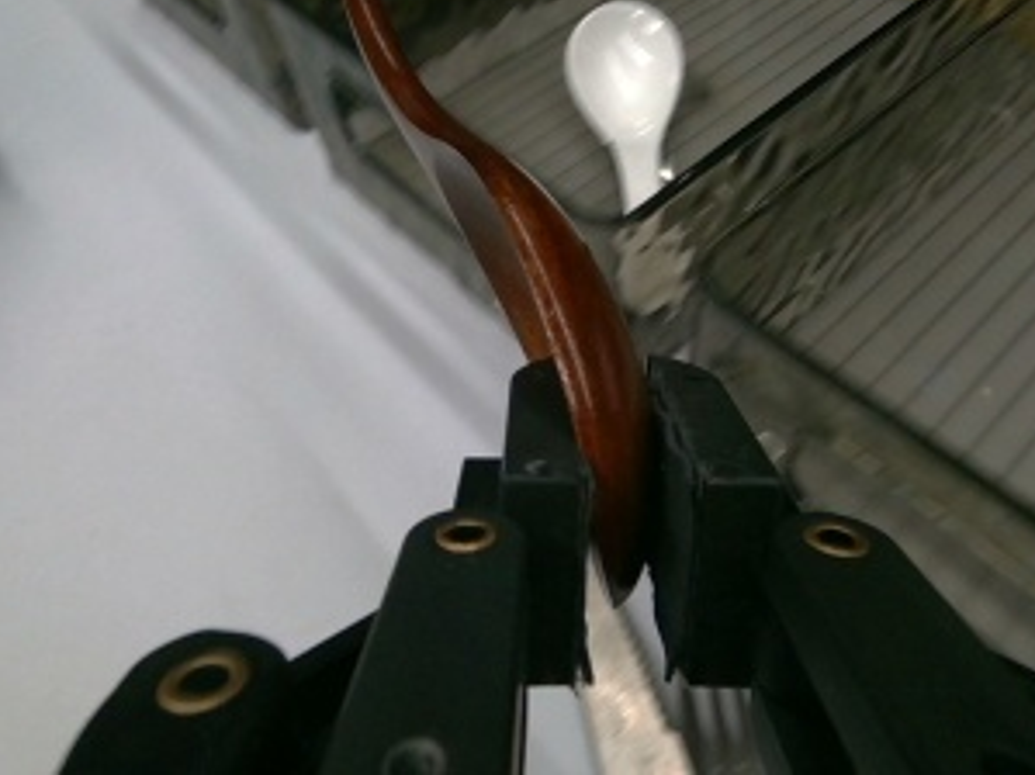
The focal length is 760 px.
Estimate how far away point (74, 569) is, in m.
0.20
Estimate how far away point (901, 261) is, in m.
0.24
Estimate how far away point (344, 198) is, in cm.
27.6
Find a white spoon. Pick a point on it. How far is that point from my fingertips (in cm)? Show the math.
Where the fingertips would meet: pixel (591, 404), depth ≈ 11.2 cm
White spoon: pixel (621, 53), depth ≈ 28.1 cm
Forward = object depth − fingertip depth = 28.1 − 11.2 = 16.9 cm
Right of the fingertips ≈ 2.5 cm
Down from the fingertips ≈ -12.2 cm
Total distance = √(forward² + right² + down²) = √(16.9² + 2.5² + (-12.2)²) = 21.0 cm
